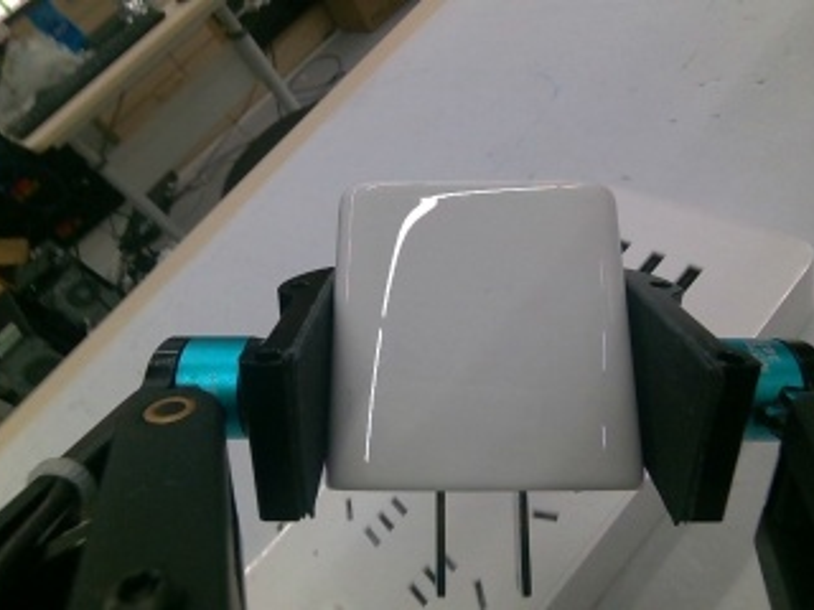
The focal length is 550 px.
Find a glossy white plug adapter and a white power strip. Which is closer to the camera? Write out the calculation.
Glossy white plug adapter: at (482, 382), depth ≈ 7.4 cm
White power strip: at (347, 560), depth ≈ 17.8 cm
Depths: 7.4 < 17.8
Closer: glossy white plug adapter
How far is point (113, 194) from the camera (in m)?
2.44
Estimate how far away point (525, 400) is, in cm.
7.3
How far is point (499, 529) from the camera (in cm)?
16.3
